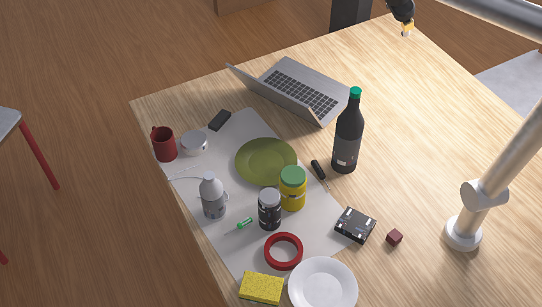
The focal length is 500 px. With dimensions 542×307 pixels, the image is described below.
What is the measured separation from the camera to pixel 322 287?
1.252m

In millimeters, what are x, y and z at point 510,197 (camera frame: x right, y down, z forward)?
(681, 126, 1431)

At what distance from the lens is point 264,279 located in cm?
124.4

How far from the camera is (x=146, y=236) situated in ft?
6.805

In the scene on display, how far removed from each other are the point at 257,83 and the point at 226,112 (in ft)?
0.544

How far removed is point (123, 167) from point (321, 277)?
1.338 m

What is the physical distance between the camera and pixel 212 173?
1.275 m

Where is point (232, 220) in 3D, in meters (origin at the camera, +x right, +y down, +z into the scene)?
(-0.105, 0.186, 1.384)

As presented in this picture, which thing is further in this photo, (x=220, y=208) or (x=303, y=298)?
(x=220, y=208)

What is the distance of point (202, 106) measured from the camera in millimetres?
1677

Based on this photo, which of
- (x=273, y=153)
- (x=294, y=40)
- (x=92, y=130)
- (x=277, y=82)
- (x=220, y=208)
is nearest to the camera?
(x=220, y=208)

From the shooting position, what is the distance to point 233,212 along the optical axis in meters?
1.403

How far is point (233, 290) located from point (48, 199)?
51.06 inches

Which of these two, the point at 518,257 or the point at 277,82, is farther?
the point at 277,82

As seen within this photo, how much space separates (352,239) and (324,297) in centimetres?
18.4

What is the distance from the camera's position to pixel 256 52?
2841mm

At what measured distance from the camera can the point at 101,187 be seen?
223.6 cm

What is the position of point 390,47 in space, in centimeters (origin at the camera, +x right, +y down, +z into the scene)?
(44.5, -39.7, 187.5)

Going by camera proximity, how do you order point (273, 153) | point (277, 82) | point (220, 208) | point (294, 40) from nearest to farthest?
point (220, 208)
point (273, 153)
point (277, 82)
point (294, 40)

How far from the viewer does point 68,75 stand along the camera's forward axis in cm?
272.3

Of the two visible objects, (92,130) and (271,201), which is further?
(92,130)

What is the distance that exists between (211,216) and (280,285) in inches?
10.74

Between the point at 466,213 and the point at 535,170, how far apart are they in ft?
1.335
